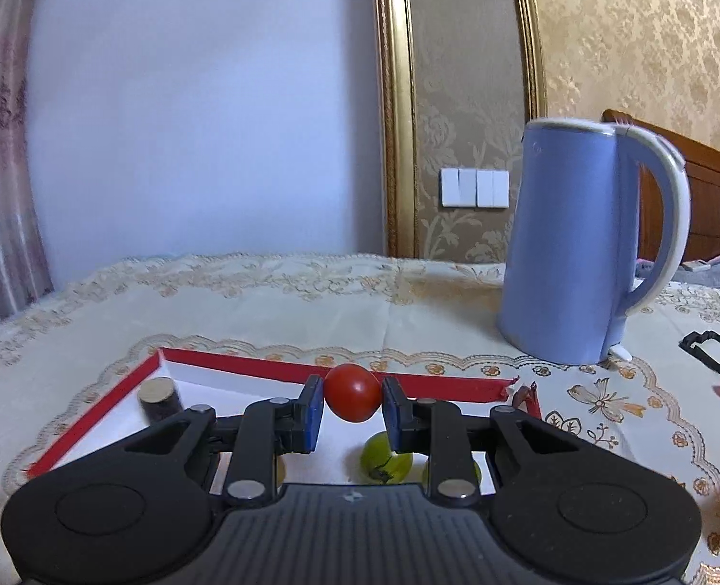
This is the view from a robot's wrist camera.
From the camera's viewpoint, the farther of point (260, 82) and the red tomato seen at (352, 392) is point (260, 82).
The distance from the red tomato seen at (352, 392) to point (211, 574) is 10.1 cm.
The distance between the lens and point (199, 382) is 29.5 cm.
